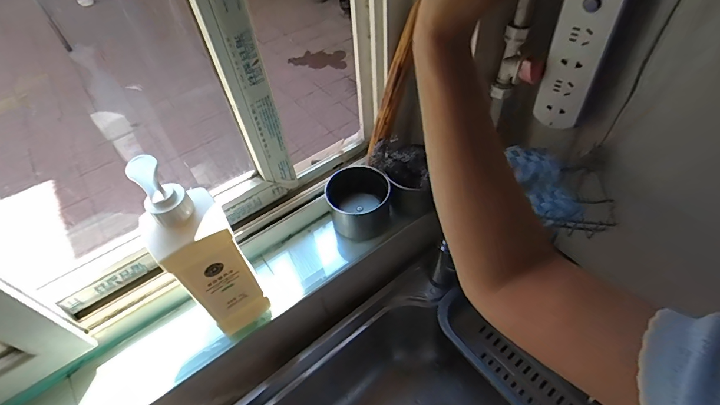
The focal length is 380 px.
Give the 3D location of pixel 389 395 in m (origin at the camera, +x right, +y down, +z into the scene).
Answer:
(0.058, 0.387, 0.761)

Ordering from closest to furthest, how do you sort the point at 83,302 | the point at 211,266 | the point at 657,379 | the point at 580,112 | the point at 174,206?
the point at 657,379, the point at 174,206, the point at 211,266, the point at 580,112, the point at 83,302

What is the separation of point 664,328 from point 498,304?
0.100 m

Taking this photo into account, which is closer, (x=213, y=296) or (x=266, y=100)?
(x=213, y=296)

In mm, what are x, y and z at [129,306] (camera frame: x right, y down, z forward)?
(-332, 151, 547)

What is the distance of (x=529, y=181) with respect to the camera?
21.11 inches

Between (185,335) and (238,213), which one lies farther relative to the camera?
(238,213)

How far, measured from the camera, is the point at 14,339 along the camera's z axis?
0.436 meters

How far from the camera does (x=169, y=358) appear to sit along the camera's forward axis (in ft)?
1.757

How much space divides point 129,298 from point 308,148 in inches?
83.14

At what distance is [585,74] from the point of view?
1.473 feet

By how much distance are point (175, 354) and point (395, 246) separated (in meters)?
0.356

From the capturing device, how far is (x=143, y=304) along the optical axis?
544 mm

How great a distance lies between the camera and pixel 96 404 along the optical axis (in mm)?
490

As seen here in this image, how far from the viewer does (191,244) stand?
0.387m

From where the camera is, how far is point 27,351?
451 millimetres

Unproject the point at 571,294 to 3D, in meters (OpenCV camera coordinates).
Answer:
(0.152, 0.066, 0.272)

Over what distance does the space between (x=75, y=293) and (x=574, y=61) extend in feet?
2.342

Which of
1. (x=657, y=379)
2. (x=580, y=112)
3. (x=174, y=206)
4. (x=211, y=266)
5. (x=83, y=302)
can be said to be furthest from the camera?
(x=83, y=302)

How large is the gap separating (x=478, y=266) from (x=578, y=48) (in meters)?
0.308

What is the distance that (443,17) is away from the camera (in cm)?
23.8

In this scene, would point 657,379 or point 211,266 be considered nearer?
point 657,379

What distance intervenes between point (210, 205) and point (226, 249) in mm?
53
